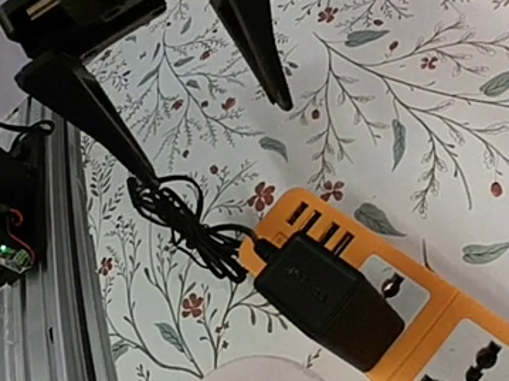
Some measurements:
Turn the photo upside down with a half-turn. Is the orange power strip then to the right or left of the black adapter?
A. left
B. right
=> A
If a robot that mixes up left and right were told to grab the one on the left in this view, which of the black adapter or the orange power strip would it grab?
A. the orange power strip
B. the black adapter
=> A
